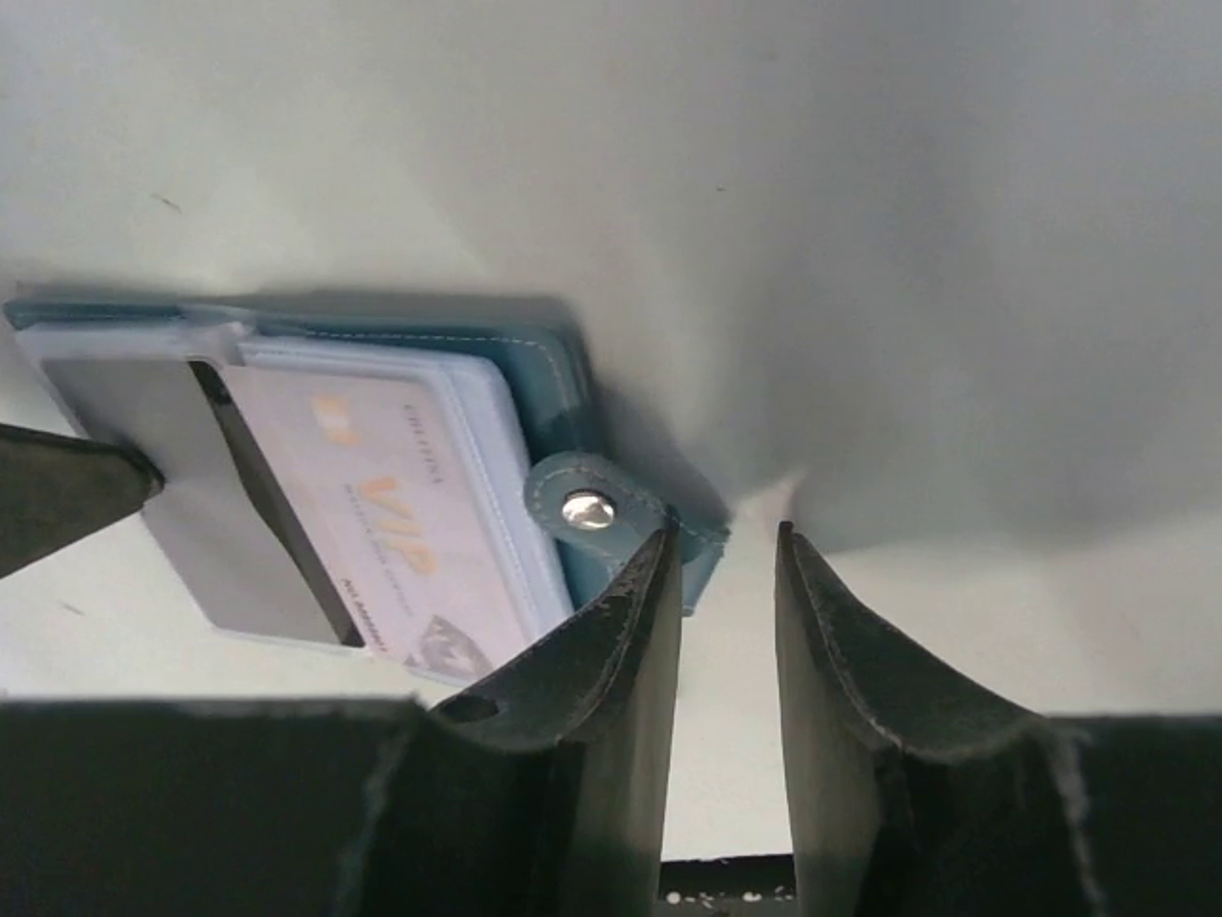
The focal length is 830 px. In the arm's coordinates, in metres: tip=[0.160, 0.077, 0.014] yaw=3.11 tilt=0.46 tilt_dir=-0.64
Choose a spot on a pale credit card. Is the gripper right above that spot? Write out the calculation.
Pale credit card: at (356, 440)
Spot straight below the gripper: (745, 522)
Gap right in the picture ≈ -0.080 m
Gap up in the picture ≈ 0.005 m
Picture right, in the arm's axes = (cos(yaw), sin(yaw)) = (cos(3.11), sin(3.11)) = (-1.000, 0.032)
Picture up, in the arm's axes = (-sin(yaw), cos(yaw)) = (-0.032, -1.000)
Move = gap right × picture right + gap up × picture up = -0.080 × (-1.000, 0.032) + 0.005 × (-0.032, -1.000) = (0.080, -0.008) m
Target = tip + move = (0.160, 0.077) + (0.080, -0.008) = (0.240, 0.069) m
Length of the move = √(0.080² + (-0.008)²) = 0.080 m
Lined up (within 0.02 m)? 0.080 ≥ 0.02, so no
